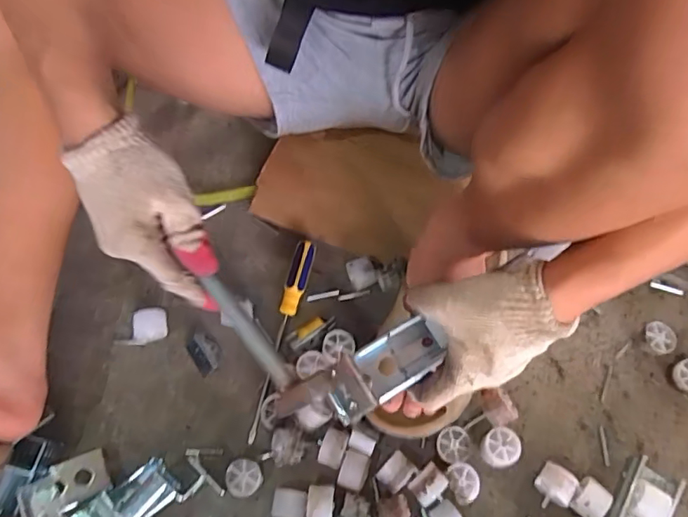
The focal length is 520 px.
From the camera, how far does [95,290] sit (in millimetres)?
616

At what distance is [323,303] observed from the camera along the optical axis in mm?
621

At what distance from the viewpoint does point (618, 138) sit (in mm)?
234

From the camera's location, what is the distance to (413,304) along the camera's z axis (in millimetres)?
414

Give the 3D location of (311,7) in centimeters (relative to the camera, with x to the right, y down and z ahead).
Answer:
(-2.9, -22.6, 47.2)

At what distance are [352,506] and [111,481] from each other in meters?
0.242

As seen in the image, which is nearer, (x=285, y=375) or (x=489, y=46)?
(x=489, y=46)

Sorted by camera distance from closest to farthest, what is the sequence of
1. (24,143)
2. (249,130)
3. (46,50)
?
(46,50)
(24,143)
(249,130)

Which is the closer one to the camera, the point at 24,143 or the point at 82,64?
the point at 82,64

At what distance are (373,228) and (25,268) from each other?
0.366m

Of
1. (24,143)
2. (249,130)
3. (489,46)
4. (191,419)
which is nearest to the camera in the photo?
(489,46)

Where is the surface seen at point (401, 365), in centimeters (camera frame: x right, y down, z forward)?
(4.9, 9.1, 44.8)

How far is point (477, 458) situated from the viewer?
546 millimetres

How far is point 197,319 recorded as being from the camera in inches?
23.94

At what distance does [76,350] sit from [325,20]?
44.0 cm

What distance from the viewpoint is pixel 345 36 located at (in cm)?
48.5

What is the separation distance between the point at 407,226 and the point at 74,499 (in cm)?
45.0

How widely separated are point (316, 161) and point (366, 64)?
0.187m

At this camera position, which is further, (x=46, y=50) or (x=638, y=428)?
(x=638, y=428)

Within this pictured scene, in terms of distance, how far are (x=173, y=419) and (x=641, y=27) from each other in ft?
1.752

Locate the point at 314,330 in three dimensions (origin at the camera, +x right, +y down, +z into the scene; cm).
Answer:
(-3.3, 8.1, 58.7)

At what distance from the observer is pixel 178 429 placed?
0.556 m

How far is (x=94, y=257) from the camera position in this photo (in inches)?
24.65
